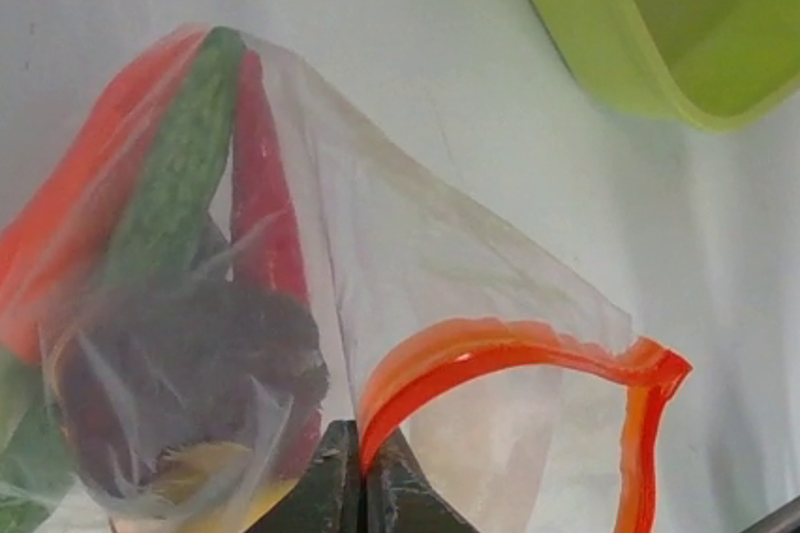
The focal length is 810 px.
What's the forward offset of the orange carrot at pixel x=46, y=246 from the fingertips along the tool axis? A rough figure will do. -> 16 cm or so.
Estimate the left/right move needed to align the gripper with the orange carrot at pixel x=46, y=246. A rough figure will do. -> Around 13 cm left.
